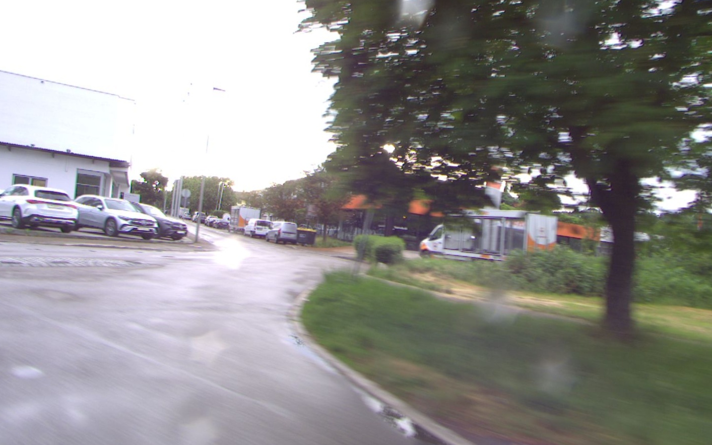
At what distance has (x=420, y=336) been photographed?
736cm

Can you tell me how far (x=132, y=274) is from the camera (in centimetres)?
1179

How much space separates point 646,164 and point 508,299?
11.6 metres

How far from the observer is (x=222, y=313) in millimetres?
8524

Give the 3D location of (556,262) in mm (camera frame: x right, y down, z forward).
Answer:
(8484, 1614, 20530)

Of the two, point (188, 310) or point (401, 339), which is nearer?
point (401, 339)

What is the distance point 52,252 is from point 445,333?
43.4 feet

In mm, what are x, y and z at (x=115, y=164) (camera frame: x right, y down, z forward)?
(-21572, -4979, 46327)

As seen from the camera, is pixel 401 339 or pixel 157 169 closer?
pixel 401 339

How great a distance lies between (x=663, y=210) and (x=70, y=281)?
37.0 ft

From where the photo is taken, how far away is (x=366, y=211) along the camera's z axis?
961 cm

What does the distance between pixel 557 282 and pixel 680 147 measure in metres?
16.8

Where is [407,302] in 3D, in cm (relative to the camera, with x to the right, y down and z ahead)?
(108, 158, 1009)

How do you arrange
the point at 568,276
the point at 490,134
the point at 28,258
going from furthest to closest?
the point at 568,276 → the point at 28,258 → the point at 490,134

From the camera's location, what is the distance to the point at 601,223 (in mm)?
9130

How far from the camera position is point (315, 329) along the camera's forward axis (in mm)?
7740

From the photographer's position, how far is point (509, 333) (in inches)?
277

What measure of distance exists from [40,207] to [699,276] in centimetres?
2945

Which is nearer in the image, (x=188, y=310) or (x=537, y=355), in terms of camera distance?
(x=537, y=355)

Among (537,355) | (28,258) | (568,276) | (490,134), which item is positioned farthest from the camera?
(568,276)

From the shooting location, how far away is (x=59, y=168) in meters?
45.7

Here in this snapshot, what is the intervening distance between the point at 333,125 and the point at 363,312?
320 centimetres

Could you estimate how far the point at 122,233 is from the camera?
69.6 feet
